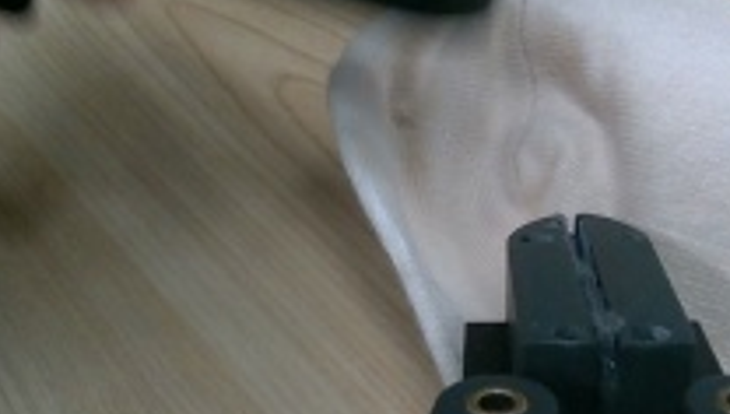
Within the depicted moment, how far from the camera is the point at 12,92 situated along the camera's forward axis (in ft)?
0.675

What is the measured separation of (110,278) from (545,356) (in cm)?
10.4

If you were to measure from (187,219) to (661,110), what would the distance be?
0.302 ft

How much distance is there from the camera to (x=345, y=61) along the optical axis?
0.488 ft

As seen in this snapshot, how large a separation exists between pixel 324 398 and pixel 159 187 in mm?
65

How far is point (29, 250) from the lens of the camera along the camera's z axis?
0.170m

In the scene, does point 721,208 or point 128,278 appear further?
point 128,278

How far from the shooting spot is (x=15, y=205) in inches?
7.12

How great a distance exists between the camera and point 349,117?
137 millimetres

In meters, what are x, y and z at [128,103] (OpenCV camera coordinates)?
(-0.051, -0.023, 0.184)

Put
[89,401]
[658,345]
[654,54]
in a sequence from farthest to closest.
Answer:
[89,401], [654,54], [658,345]

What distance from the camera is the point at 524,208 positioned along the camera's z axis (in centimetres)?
10.8

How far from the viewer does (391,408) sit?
11.4cm

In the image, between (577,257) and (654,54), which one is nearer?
(577,257)

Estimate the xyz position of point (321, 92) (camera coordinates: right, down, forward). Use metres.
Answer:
(-0.008, -0.023, 0.160)

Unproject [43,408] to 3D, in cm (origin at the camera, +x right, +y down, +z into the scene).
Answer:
(-5.5, 3.6, 14.4)

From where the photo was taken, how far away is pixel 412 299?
0.108m

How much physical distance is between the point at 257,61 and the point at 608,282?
11.2 centimetres

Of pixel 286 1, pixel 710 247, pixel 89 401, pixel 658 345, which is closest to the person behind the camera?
pixel 658 345

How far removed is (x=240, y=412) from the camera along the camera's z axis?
12.6cm

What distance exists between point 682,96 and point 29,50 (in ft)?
0.554

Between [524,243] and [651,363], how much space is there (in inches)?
1.01

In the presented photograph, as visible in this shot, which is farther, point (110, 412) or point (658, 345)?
point (110, 412)
